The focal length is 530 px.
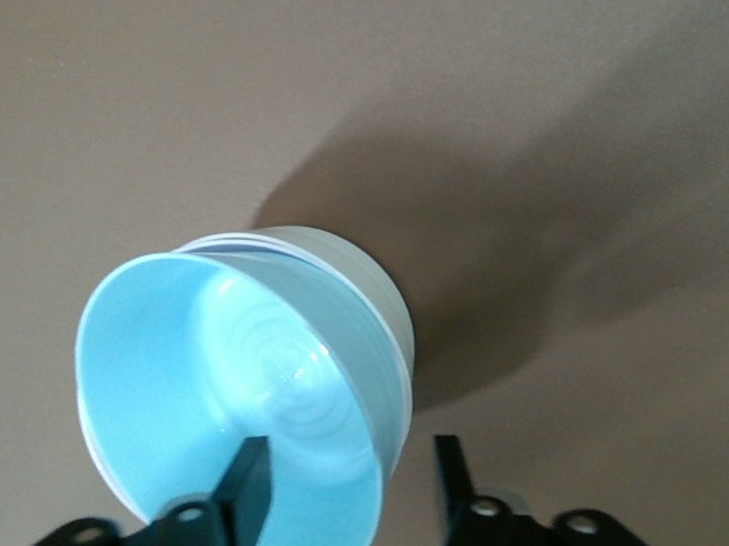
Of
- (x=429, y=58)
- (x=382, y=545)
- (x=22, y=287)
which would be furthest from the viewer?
(x=22, y=287)

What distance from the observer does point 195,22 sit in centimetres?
20.0

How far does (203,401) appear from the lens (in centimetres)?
21.3

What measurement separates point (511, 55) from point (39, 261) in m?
0.248

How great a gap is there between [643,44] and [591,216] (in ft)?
0.177

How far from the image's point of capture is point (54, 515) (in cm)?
35.6

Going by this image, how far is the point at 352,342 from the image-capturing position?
154 millimetres

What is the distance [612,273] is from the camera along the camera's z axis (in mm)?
179

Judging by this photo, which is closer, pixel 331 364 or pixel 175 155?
pixel 331 364

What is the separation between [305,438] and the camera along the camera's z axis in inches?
8.38

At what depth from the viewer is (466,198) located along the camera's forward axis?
0.188 metres

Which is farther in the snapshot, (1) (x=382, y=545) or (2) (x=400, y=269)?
(1) (x=382, y=545)

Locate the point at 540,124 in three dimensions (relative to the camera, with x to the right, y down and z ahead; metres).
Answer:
(0.057, -0.049, 0.170)

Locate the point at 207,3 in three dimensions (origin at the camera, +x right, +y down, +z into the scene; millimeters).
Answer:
(-57, -99, 195)

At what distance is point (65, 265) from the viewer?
27.1 centimetres

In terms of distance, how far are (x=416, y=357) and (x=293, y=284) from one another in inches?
3.27

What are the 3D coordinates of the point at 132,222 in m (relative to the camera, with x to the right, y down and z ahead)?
(-0.105, -0.023, 0.245)

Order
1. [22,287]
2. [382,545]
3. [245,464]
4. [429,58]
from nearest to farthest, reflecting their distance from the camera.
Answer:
[245,464] < [429,58] < [382,545] < [22,287]

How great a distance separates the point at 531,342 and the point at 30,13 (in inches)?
9.63

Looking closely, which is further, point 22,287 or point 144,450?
point 22,287

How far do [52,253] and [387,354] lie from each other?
0.197 meters

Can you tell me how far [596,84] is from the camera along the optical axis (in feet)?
0.526

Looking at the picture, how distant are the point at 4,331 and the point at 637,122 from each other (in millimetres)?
335
